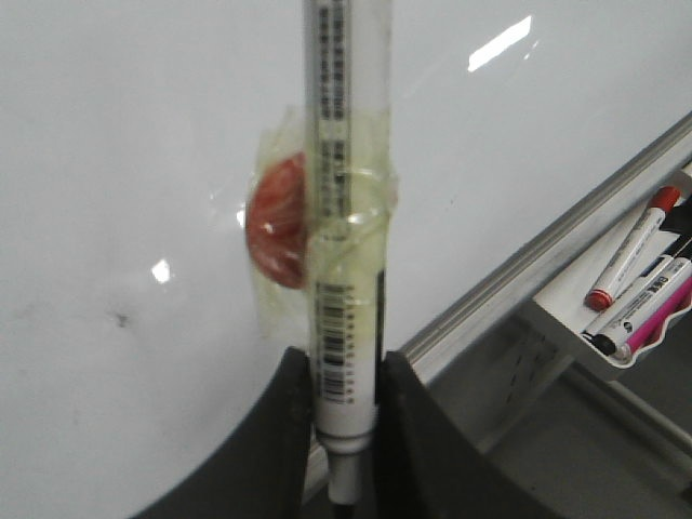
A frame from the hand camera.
the point at 127,292 camera distance (centimeters)	16
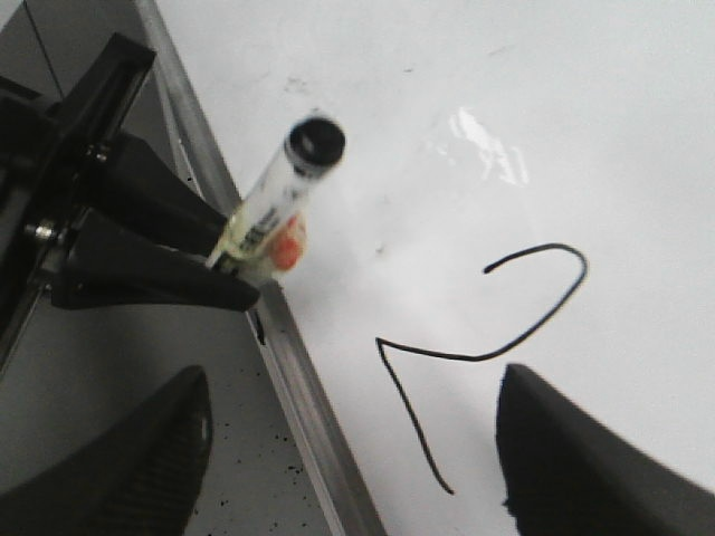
the point at 317,348 camera distance (centimeters)	29
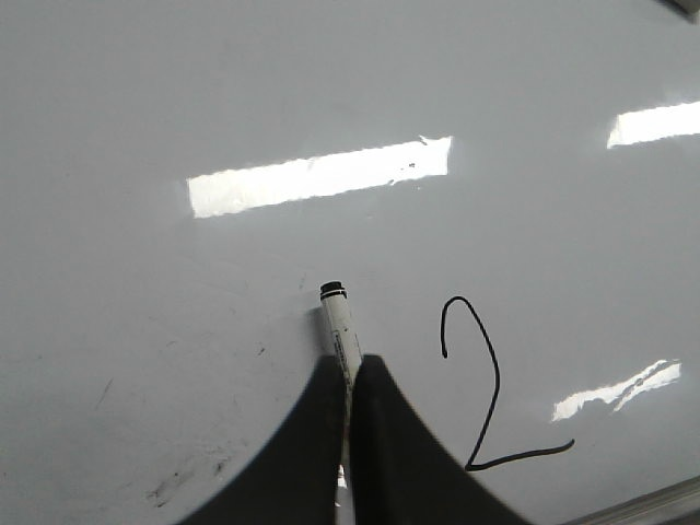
the point at 275,303 camera distance (centimeters)	32
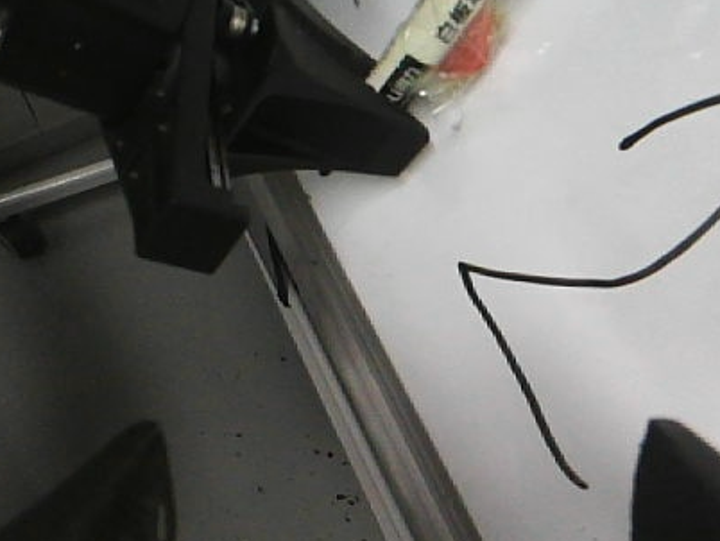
the point at 163,506 camera distance (centimeters)	11
